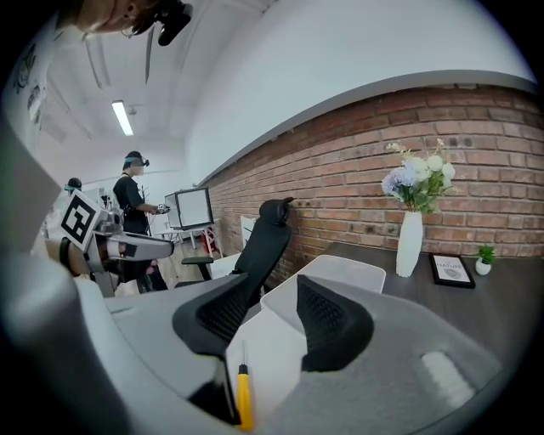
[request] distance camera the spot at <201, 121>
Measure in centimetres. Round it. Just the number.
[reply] 159
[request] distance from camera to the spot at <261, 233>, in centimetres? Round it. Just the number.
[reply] 82
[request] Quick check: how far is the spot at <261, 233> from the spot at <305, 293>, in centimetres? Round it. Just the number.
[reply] 73
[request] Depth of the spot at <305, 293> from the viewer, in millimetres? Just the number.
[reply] 92
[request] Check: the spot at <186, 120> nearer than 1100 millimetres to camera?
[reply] No.
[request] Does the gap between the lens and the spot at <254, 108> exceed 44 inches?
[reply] No.
